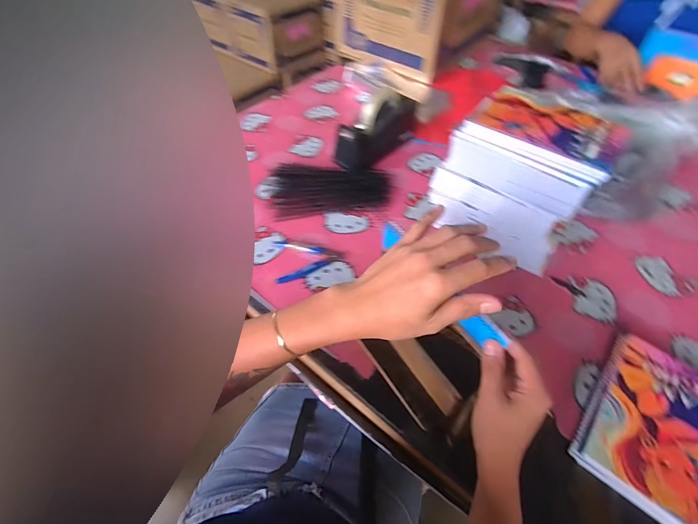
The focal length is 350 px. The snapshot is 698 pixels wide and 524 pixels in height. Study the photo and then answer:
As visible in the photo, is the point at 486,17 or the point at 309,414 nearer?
the point at 309,414

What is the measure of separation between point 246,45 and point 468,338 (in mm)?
2348

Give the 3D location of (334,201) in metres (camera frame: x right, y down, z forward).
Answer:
(-0.028, -0.119, 0.699)

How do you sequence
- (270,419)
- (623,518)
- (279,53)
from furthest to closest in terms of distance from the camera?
(279,53), (270,419), (623,518)

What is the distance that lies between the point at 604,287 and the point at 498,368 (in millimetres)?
359

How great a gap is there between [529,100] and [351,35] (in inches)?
29.18

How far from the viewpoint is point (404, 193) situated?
71.1 cm

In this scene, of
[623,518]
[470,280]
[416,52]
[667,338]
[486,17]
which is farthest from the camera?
[486,17]

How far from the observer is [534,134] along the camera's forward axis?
0.50m

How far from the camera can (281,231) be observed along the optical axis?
64.9 centimetres

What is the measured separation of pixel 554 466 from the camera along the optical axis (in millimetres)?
416

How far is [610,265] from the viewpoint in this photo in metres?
0.62

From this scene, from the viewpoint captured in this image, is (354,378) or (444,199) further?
(444,199)

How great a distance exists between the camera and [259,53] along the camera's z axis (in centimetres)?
210.9

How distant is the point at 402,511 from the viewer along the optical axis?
545mm

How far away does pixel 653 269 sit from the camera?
0.61 metres

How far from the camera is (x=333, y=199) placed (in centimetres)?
70.2

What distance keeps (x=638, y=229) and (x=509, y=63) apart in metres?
0.77

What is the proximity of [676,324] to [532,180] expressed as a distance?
0.33m

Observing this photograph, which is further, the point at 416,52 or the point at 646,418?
the point at 416,52

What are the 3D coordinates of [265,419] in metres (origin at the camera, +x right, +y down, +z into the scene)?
(-0.157, 0.294, 0.659)

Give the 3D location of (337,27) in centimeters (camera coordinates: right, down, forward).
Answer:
(-3.8, -75.3, 112.8)

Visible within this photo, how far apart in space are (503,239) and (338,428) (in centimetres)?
43.5
